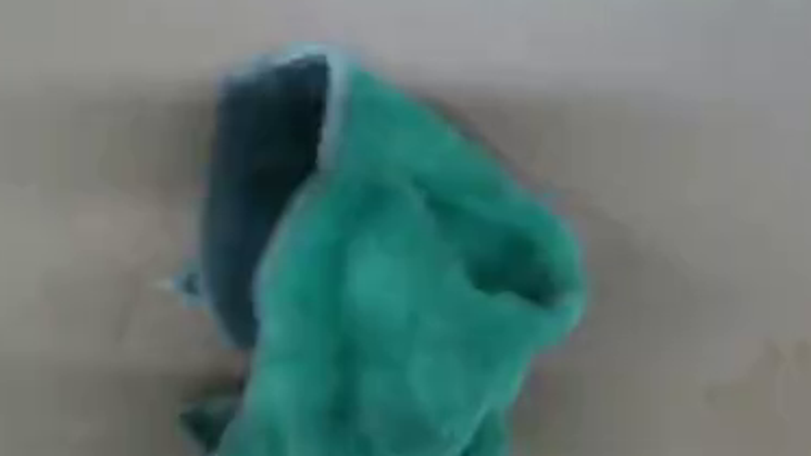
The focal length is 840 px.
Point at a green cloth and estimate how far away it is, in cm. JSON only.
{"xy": [418, 276], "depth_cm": 19.8}
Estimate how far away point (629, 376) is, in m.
0.24
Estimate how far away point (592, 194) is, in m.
0.23
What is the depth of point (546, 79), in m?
0.22
